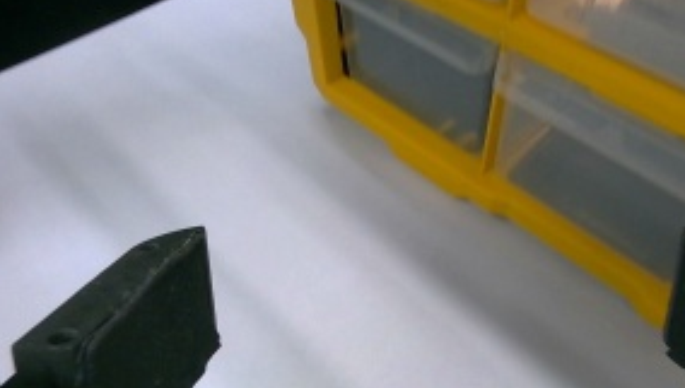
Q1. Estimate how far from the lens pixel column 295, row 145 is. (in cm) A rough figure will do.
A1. I'd estimate 35 centimeters.

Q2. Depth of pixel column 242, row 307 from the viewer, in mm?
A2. Roughly 274 millimeters from the viewpoint.

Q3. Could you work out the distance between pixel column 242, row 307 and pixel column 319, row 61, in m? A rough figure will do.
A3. It comes to 0.16 meters.

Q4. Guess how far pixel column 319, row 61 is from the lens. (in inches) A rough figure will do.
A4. I'd estimate 13 inches.

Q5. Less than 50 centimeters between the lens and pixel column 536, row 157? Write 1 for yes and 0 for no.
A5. 1

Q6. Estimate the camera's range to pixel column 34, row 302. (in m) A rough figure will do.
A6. 0.29 meters or so.

